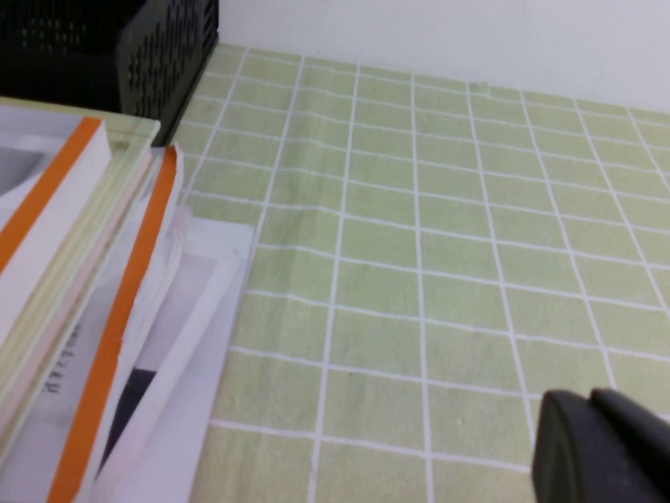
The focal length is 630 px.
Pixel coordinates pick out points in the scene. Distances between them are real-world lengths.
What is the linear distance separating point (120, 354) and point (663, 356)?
0.925ft

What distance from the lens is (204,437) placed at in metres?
0.269

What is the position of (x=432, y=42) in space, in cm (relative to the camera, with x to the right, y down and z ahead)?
(9.0, -18.4, 54.1)

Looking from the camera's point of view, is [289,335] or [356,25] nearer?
[289,335]

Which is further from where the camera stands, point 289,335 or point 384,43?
point 384,43

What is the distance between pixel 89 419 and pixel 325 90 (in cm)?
36.5

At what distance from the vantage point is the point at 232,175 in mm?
415

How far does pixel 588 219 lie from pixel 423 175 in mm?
116

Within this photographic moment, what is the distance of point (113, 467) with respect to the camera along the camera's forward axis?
9.07 inches

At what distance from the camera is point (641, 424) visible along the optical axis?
3.79 inches

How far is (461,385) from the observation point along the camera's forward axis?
12.35 inches

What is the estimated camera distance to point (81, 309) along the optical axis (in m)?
0.239

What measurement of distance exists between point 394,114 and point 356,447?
0.996 feet

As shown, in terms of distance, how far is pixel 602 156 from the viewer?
50.0 centimetres

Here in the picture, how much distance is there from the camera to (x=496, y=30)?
0.532 meters

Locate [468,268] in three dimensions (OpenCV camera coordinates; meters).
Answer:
(0.085, 0.006, 0.381)

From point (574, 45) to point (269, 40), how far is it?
0.845 feet

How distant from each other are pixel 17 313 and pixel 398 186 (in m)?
0.283

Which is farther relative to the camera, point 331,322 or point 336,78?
point 336,78

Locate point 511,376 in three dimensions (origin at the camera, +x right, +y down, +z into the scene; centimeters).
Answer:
(9.3, 6.0, 32.2)

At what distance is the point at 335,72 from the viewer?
0.540 metres
